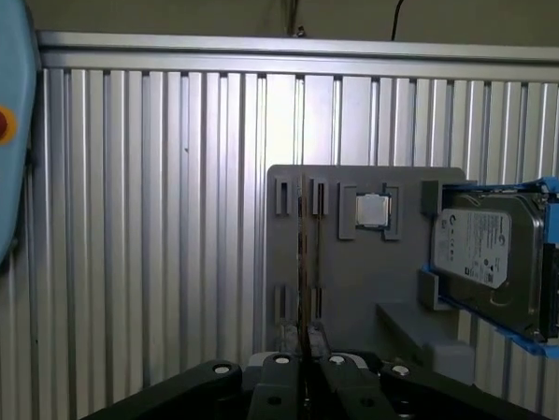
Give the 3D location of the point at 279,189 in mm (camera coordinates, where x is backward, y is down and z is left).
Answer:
(-369, -20, 1)

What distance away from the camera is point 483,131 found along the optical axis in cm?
39.2

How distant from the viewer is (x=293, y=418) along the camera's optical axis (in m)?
0.081

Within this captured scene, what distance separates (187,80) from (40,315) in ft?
0.957

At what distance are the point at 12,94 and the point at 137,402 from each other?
1.181ft

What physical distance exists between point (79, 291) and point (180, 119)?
209 millimetres

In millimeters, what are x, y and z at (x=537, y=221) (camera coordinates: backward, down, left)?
(-242, 7, -169)

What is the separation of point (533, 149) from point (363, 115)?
18.6 cm

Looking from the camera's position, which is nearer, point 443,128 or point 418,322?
point 418,322

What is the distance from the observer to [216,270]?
38.6 centimetres

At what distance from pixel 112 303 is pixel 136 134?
0.179m

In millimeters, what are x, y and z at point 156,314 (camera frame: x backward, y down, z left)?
(-386, 111, 130)

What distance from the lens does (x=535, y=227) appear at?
0.794 feet

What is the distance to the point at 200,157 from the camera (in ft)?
1.252

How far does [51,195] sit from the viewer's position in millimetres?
378

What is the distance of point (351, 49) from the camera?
0.381m

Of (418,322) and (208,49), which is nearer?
(418,322)

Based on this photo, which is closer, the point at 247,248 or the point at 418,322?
the point at 418,322

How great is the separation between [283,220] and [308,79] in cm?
14.6

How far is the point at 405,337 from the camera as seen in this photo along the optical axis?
309 mm

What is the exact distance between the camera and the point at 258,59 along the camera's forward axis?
0.381 metres
